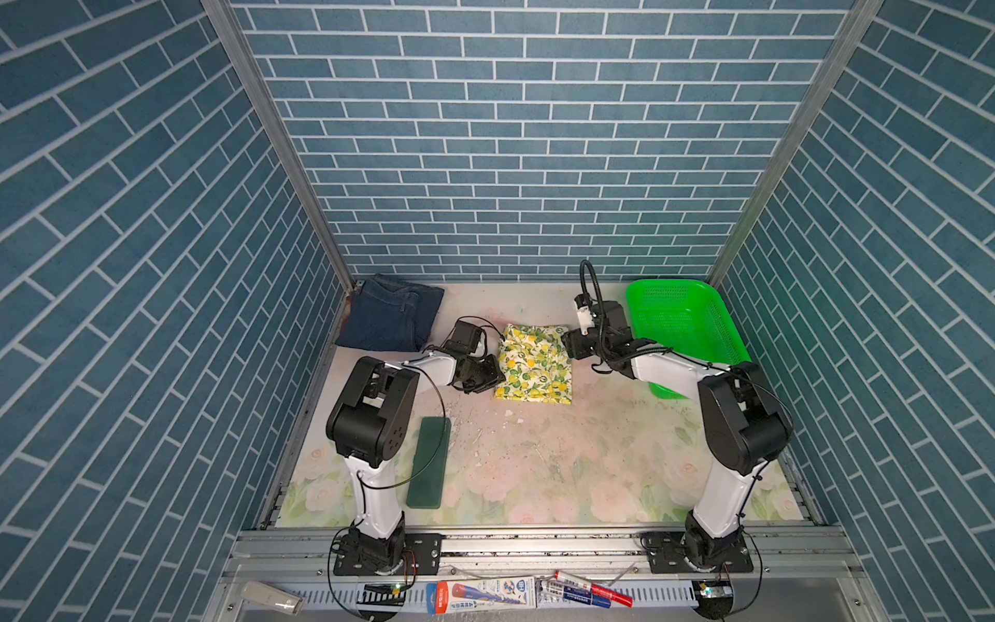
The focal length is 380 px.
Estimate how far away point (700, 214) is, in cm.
108.2
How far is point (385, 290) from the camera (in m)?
1.11
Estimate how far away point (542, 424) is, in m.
0.93
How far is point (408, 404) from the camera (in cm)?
55.0
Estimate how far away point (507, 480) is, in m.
0.85
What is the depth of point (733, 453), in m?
0.51
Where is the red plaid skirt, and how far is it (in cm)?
(350, 299), 112.3 cm
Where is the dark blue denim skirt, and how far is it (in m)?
(386, 312), 1.076 m
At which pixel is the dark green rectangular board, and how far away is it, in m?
(426, 489), 0.811 m
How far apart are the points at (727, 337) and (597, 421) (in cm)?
41.9
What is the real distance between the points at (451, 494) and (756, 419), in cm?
61.5
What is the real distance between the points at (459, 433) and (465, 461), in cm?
7.0
